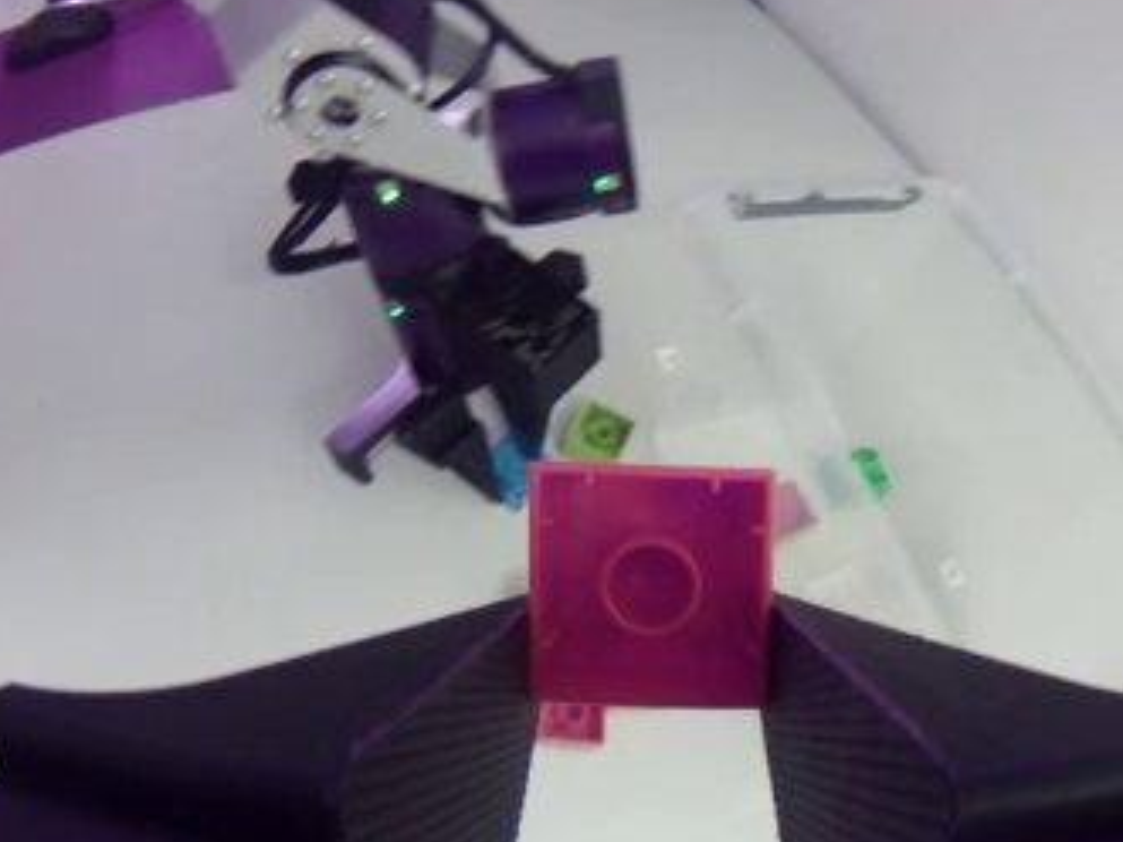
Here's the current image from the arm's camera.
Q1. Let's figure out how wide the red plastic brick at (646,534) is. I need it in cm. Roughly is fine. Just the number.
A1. 3

